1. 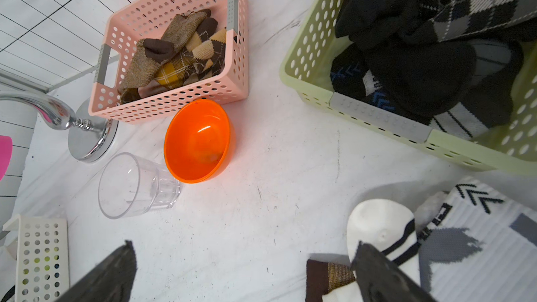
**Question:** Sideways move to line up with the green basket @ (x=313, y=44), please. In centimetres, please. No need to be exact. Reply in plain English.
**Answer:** That's 8 cm right.

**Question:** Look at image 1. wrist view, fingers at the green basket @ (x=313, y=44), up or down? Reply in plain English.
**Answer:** Direction: up.

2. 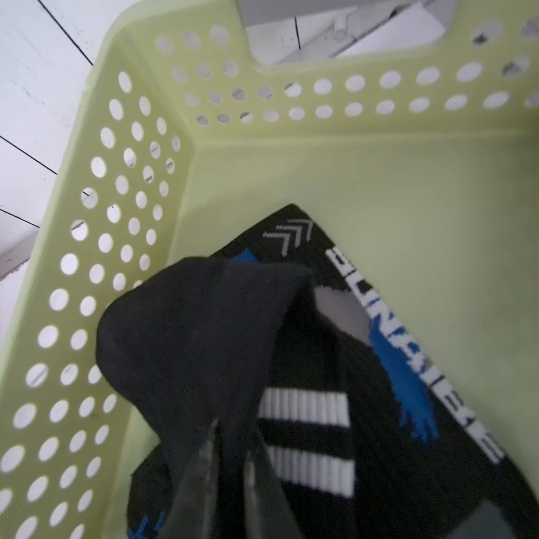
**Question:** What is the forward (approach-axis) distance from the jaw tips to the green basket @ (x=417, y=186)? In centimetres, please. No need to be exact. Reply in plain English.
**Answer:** Still 9 cm.

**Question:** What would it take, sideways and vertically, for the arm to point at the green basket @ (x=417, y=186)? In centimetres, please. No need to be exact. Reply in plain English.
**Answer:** Shift it 10 cm right and 5 cm up.

